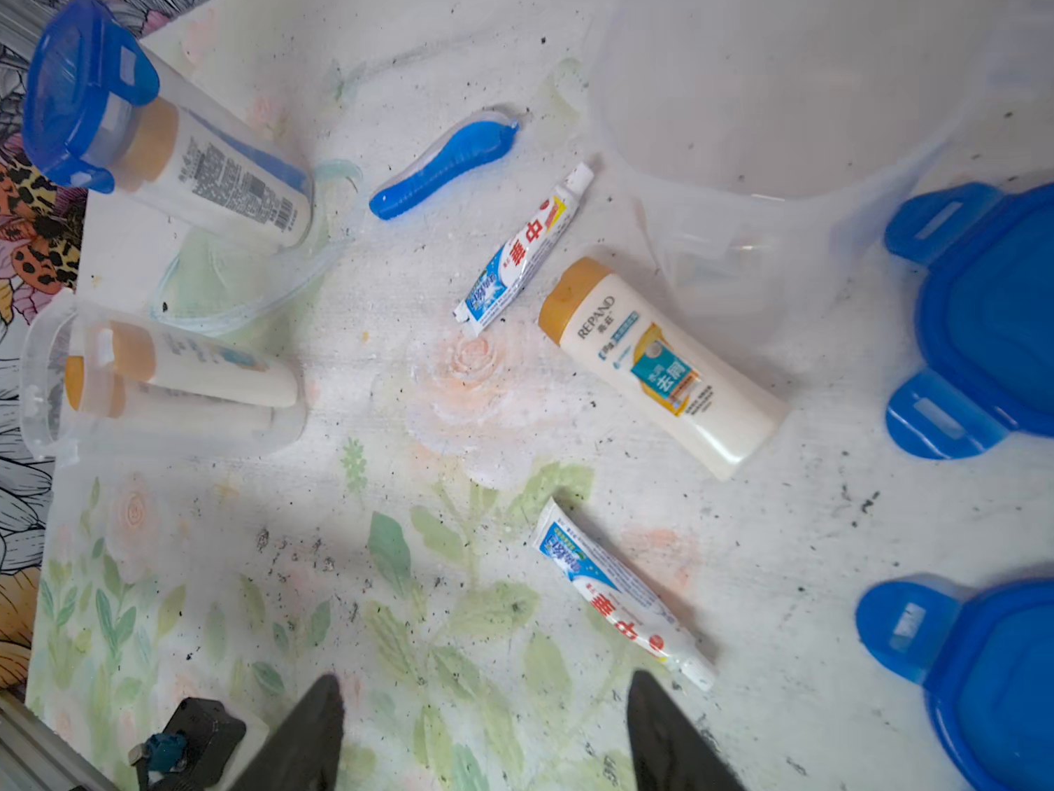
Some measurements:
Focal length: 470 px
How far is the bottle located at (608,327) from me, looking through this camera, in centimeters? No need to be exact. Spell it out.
twenty-three centimetres
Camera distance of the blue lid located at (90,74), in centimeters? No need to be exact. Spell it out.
twenty-three centimetres
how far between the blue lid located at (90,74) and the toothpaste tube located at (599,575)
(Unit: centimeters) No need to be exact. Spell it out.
thirty-four centimetres
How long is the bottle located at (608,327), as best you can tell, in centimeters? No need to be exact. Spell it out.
twelve centimetres
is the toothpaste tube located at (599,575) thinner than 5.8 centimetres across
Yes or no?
yes
